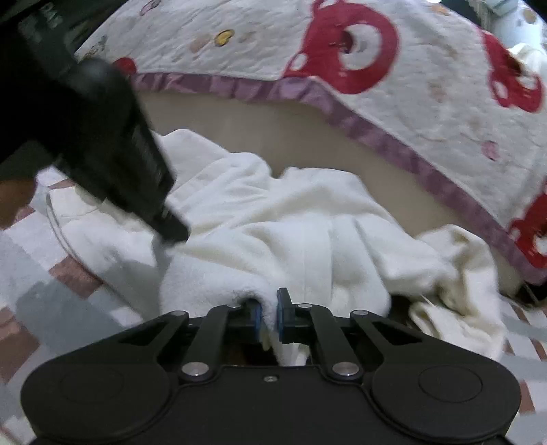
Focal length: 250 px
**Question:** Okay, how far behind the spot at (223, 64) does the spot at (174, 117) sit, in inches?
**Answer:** 3.3 inches

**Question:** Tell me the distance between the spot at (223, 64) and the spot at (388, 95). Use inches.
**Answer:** 12.2 inches

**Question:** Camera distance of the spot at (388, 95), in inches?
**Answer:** 13.9 inches

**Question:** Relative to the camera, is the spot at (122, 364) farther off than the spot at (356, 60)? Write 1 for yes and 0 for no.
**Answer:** 0

